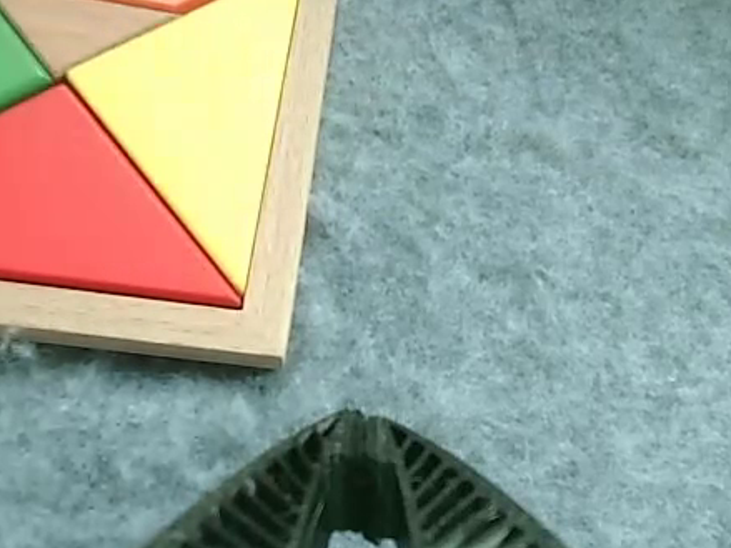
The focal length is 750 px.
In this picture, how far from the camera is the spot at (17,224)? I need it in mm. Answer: 163 millimetres
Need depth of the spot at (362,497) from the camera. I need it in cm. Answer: 11 centimetres
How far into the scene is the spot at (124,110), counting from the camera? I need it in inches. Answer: 7 inches
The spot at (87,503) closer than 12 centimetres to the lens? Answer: No
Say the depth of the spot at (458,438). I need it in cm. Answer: 16 centimetres
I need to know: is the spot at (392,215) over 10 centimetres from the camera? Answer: Yes
